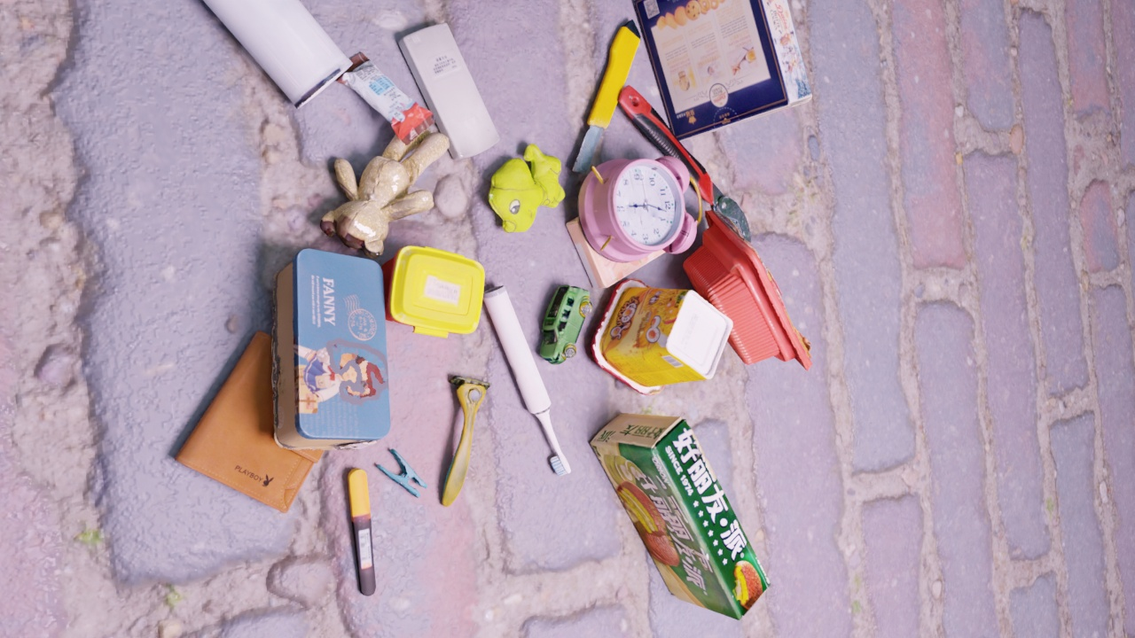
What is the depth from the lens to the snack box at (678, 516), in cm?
92.5
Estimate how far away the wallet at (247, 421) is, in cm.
72.7
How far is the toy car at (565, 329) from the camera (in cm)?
89.1
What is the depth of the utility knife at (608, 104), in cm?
95.0
